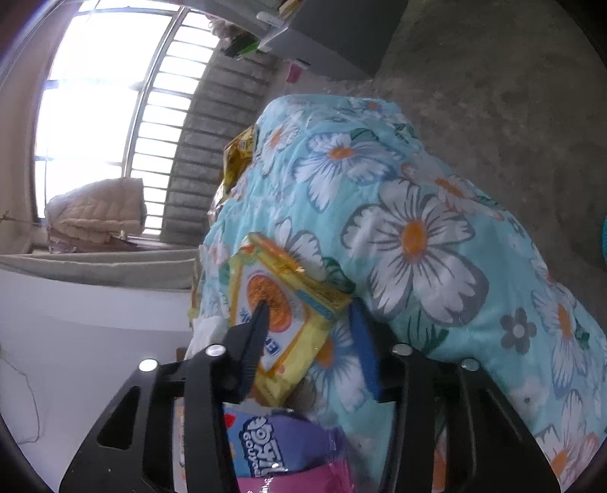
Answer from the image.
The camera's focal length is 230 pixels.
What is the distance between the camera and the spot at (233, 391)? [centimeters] 6.3 centimeters.
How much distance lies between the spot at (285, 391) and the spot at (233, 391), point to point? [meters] 0.075 meters.
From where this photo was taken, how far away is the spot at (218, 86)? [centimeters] 149.6 centimeters.
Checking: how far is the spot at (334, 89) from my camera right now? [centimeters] 91.5 centimeters.
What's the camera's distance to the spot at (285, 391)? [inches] 4.9 inches.
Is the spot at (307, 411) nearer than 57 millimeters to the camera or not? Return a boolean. False
